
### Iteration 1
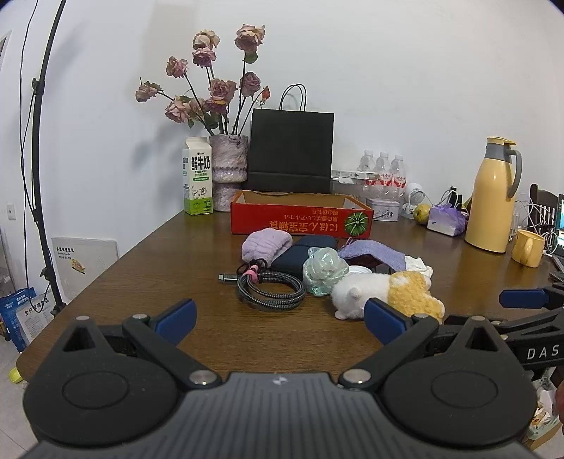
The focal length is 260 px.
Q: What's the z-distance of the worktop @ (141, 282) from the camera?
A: 34 cm

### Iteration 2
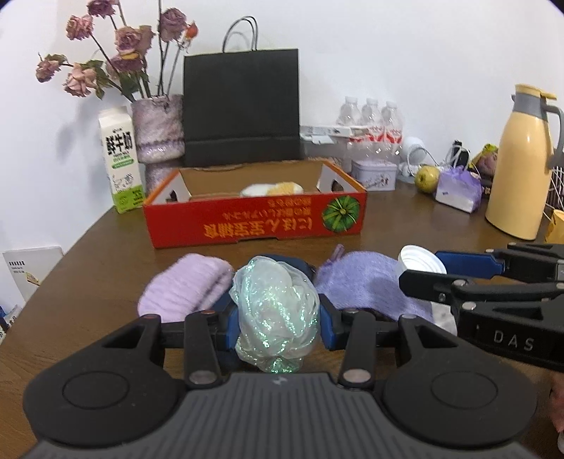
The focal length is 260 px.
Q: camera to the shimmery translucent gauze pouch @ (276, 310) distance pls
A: 12 cm
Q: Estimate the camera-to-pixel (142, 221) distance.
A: 47 cm
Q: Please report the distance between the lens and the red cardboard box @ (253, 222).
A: 37 cm
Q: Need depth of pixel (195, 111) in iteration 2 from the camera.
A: 50 cm
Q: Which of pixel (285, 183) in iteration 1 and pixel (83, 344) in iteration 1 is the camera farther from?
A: Pixel (285, 183) in iteration 1
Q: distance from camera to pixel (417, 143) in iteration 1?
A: 88 cm
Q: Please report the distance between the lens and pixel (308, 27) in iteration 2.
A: 52 cm
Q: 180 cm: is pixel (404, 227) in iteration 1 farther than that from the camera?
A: No
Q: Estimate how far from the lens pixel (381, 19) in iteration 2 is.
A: 51 cm
